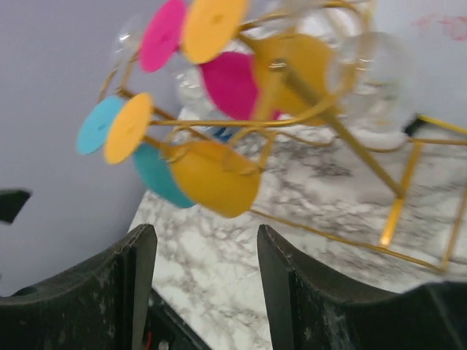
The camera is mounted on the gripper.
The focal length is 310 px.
Input: How far does the hand need to go straight ahead to be even with the whiteboard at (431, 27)? I need it in mm. Format: JSON
Output: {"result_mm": 292}
Input: How far is the whiteboard displaced sideways from the gripper fingers? I need it in mm. Format: JSON Use signs: + is left.
Output: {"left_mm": -256}
